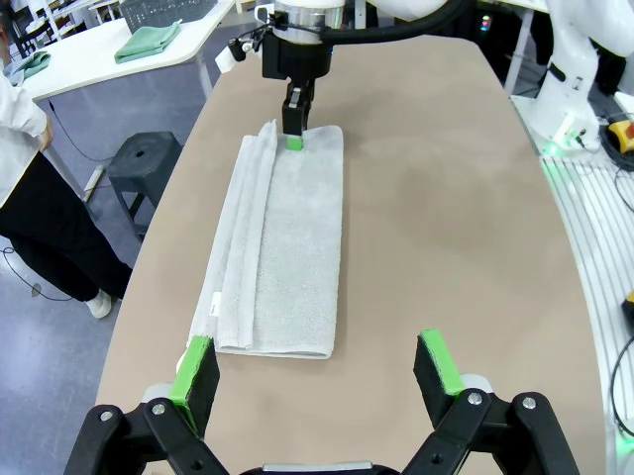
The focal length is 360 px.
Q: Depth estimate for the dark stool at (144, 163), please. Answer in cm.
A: ~126.7 centimeters
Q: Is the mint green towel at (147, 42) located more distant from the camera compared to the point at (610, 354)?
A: yep
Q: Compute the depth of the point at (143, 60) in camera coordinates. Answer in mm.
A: ~829 millimeters
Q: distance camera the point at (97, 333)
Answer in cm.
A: ~133.0 centimeters
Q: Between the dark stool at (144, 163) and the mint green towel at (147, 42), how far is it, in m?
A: ~0.541 meters
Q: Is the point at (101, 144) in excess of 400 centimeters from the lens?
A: nope
